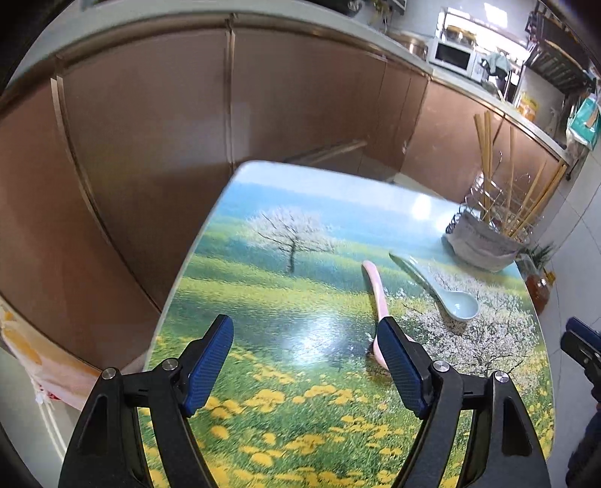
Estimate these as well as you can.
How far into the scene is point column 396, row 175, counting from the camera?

approximately 1327 mm

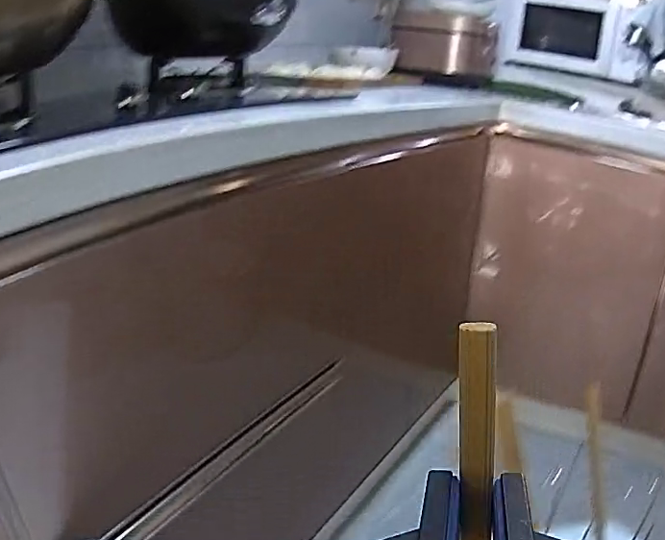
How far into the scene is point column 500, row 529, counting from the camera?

approximately 94 mm

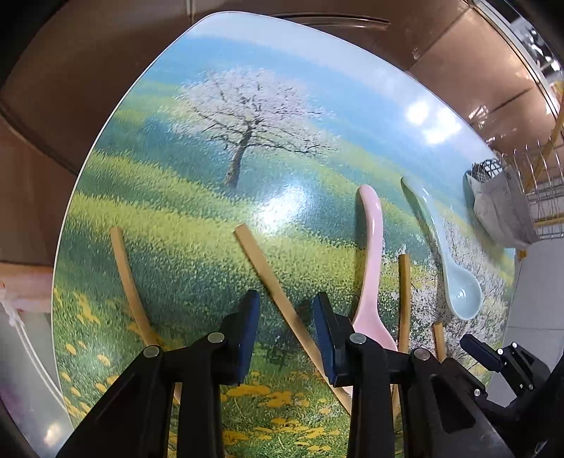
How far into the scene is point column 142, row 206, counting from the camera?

approximately 118 mm

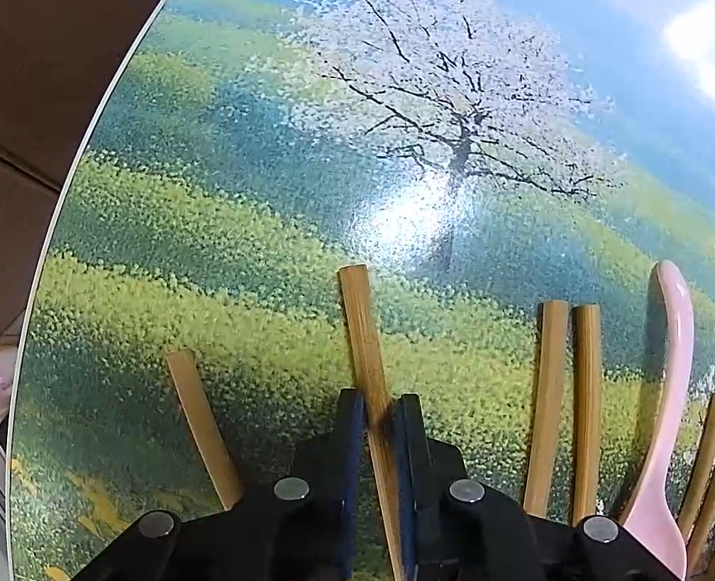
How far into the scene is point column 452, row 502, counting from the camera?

approximately 74 mm

